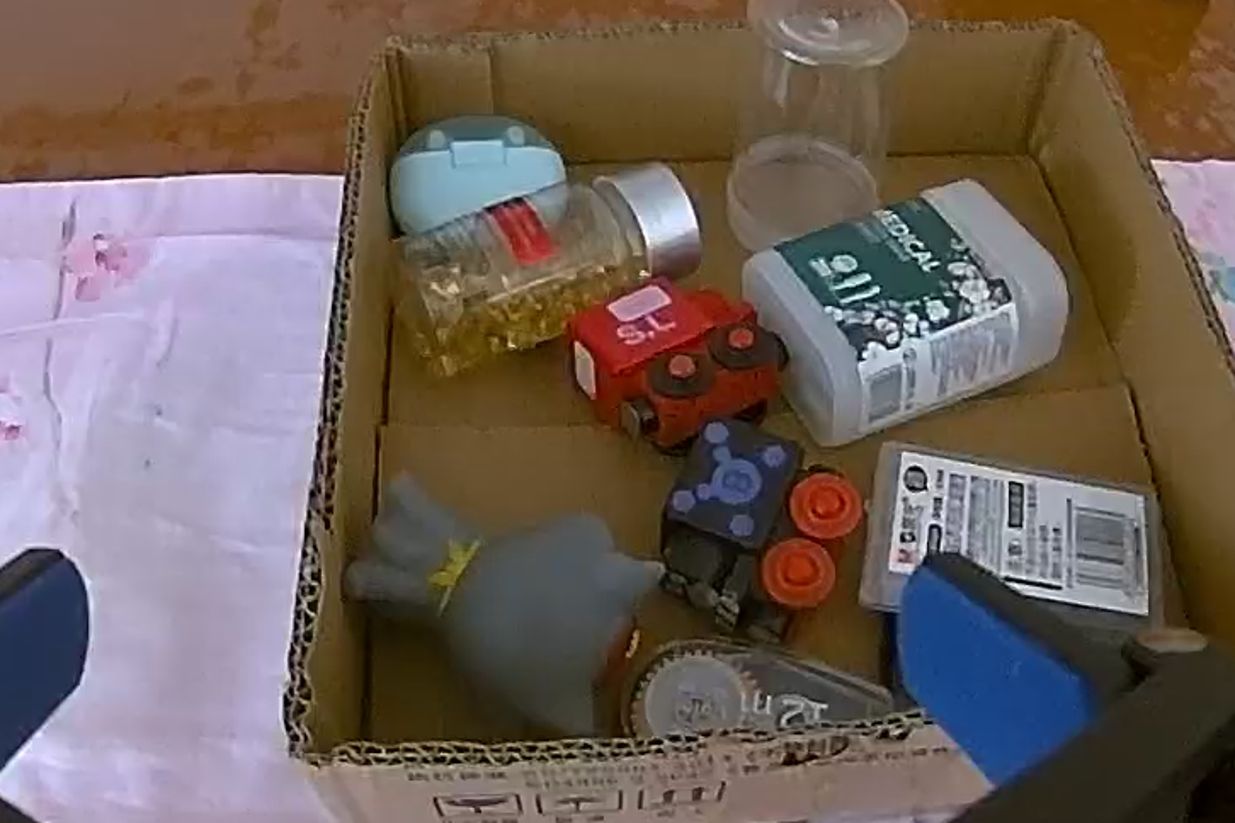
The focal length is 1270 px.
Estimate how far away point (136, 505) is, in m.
0.387
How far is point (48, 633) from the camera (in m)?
0.125
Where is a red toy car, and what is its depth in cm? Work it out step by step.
Pixel: (664, 359)
Opposite edges: (591, 400), (756, 319)
Size in the image = sqrt((756 - 591)**2 + (400 - 319)**2) = 184 px
Real size ~ 5.4 cm
Distance = focal length * real size / size in the image = 1270 * 5.4 / 184 = 37.3 cm
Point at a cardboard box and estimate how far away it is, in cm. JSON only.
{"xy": [1147, 398], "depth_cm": 36.3}
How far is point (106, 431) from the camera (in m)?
0.405
